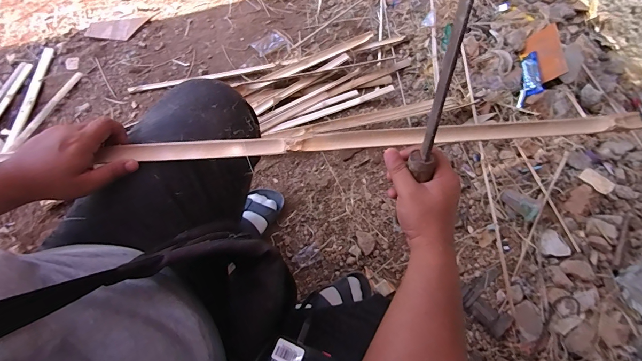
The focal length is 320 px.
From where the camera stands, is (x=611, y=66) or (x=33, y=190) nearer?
(x=33, y=190)

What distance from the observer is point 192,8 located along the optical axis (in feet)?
3.607

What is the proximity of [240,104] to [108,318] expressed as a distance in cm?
31.5

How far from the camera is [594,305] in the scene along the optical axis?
0.810 meters

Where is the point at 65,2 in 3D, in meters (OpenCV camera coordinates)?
(-0.850, -0.593, 1.051)

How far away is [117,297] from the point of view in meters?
0.295

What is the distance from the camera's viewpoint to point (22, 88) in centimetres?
89.9

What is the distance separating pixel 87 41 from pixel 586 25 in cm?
170.4

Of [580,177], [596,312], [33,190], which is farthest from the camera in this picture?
[580,177]

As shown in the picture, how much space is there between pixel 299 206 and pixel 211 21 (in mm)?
723

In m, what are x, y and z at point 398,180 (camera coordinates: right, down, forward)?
(0.090, -0.001, 0.376)

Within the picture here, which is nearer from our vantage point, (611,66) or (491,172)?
(491,172)

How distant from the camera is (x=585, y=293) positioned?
0.809 m

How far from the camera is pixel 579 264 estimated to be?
839mm

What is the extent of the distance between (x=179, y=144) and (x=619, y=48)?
150.6 cm

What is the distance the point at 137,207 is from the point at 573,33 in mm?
1459

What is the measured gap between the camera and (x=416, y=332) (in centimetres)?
31.3

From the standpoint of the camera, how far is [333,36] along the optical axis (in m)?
1.099

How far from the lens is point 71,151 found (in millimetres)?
387

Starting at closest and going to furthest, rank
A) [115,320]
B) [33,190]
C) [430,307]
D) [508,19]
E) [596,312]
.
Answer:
[115,320] → [430,307] → [33,190] → [596,312] → [508,19]

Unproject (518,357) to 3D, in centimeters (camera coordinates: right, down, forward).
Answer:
(45.5, 40.6, 75.7)

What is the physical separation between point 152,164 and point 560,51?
1142 mm

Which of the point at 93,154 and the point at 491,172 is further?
the point at 491,172
